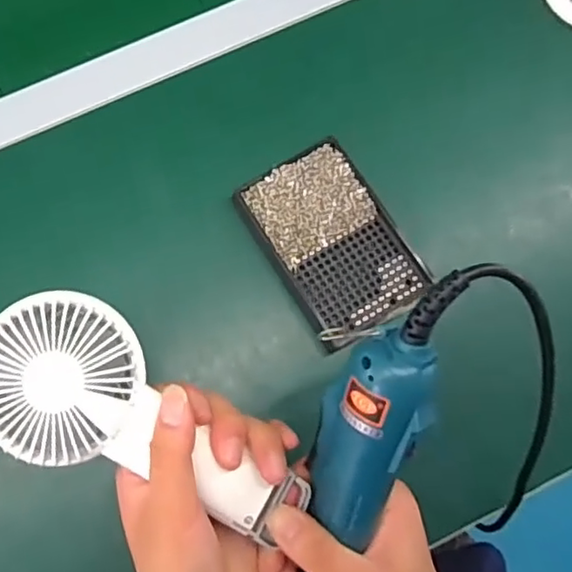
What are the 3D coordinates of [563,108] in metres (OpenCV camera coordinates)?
(0.217, -0.144, 0.528)

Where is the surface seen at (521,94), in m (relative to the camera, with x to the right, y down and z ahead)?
(0.184, -0.155, 0.523)

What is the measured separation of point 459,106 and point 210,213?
0.726 feet

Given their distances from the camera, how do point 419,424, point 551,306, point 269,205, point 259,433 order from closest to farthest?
point 419,424, point 259,433, point 269,205, point 551,306

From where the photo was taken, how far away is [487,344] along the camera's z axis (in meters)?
0.448

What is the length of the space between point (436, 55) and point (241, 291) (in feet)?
0.831

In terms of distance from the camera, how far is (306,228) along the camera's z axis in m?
0.447

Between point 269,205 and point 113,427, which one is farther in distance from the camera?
point 269,205

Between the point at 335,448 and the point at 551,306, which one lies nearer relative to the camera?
the point at 335,448

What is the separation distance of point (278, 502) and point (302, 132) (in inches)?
10.67

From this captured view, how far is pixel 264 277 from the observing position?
0.451m

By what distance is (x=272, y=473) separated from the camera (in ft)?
0.974

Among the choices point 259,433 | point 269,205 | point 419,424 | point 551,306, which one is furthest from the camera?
point 551,306

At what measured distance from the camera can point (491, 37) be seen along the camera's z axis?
530 mm

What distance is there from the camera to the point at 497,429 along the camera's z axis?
1.458 ft

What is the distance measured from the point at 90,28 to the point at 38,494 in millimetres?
376

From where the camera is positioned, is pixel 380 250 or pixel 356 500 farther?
pixel 380 250

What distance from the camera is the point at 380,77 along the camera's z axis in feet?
1.637

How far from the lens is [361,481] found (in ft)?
0.970

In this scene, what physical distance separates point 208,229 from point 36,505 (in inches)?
8.99

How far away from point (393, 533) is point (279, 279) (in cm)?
19.2

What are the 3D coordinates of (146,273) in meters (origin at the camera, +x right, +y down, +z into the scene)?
(-0.104, -0.009, 0.432)

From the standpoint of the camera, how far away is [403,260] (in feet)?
1.509
